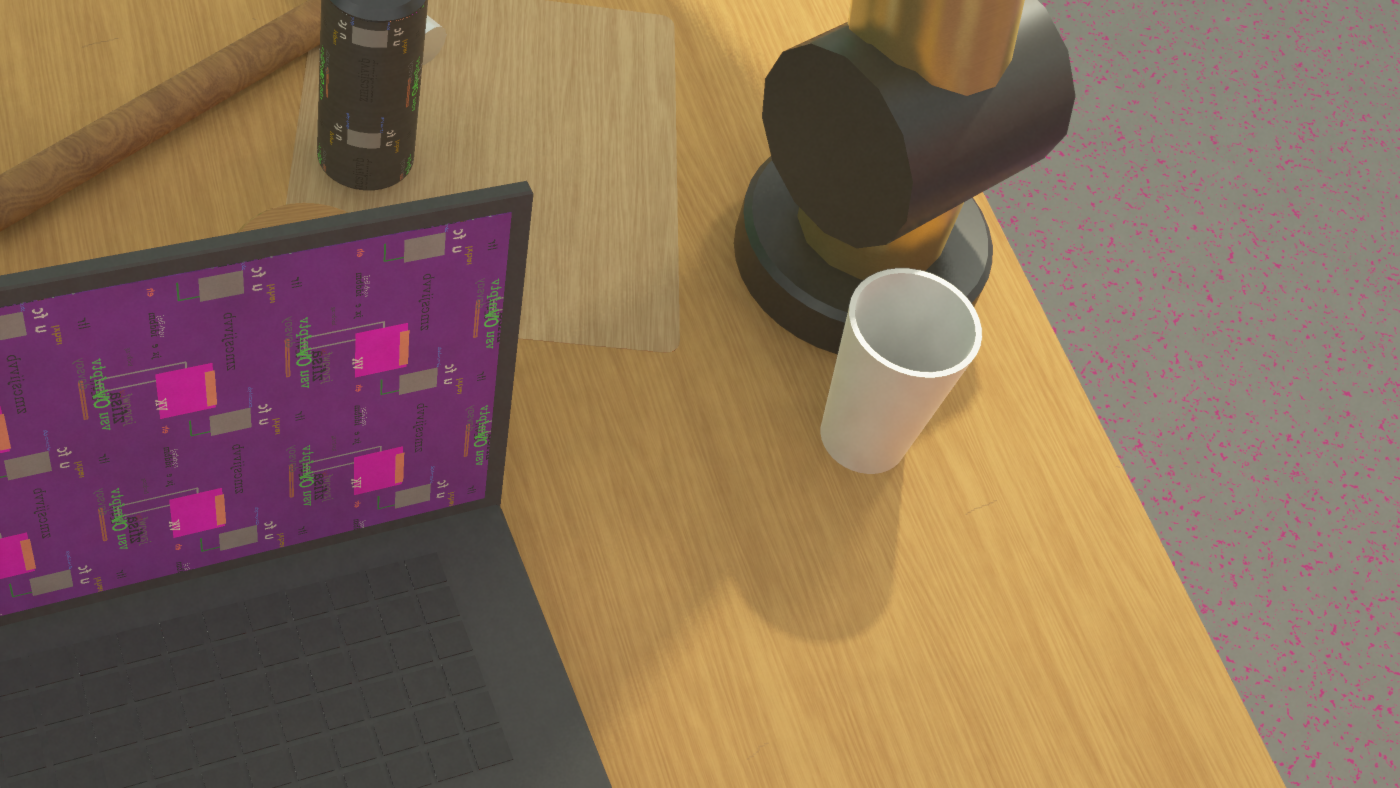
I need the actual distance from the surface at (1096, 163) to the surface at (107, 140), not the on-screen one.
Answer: 1.455 metres
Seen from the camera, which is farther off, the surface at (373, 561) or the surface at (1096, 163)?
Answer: the surface at (1096, 163)
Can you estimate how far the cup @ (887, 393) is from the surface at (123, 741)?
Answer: 0.385 metres
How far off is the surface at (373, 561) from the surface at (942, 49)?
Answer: 0.362 metres
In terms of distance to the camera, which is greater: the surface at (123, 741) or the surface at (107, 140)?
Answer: the surface at (107, 140)
